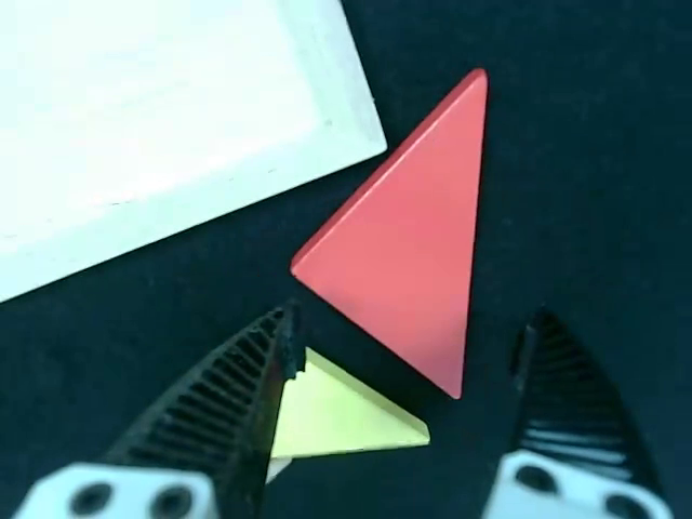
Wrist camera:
Query: Is point (410, 306) more than 0.4 m from where the picture was taken? True or false?
Result: False.
Query: Would you say the red triangle at (411, 261) sits under 0.08 m away from the camera? True or false?
Result: False.
Query: Looking at this photo, what's the depth of the yellow triangle at (341, 415) in metres? Round it. Digits only.
Result: 0.16
Query: What distance separates point (480, 69) from the camera in metres? Round it. Digits only.
Result: 0.12
Query: Report the depth value at point (18, 63). Give it in metres. Round it. Digits only.
Result: 0.12
Query: Compare point (535, 282) with point (622, 117): which one is closer to the camera?
Result: point (622, 117)
